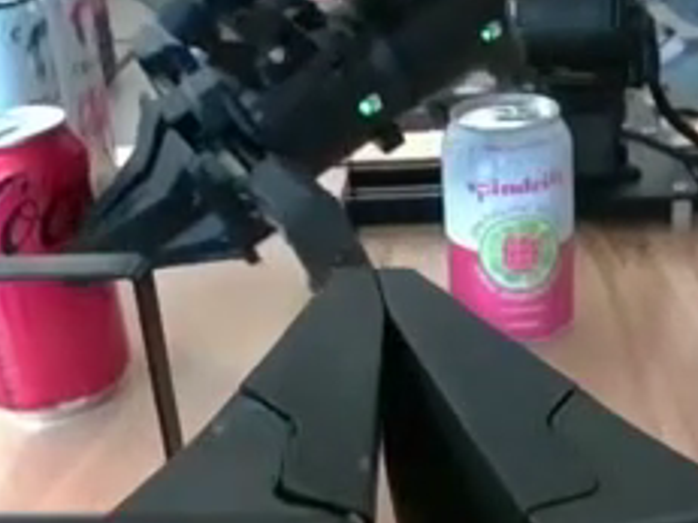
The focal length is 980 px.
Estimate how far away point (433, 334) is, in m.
0.086
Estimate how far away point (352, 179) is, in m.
0.726
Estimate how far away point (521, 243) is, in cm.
49.1
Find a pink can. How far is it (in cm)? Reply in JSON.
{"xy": [509, 140], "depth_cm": 47.2}
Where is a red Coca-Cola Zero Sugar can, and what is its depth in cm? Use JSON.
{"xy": [13, 194], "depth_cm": 38.7}
